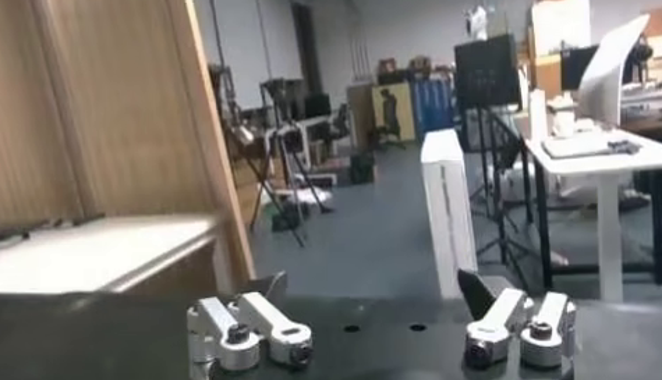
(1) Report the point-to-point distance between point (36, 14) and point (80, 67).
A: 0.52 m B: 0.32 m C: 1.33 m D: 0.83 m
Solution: A
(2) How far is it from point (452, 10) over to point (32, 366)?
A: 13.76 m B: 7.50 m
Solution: B
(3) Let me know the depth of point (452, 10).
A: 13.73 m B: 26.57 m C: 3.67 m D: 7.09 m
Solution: D
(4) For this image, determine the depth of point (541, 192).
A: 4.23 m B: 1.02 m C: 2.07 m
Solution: C
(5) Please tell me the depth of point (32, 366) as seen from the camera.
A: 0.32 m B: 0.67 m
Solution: B
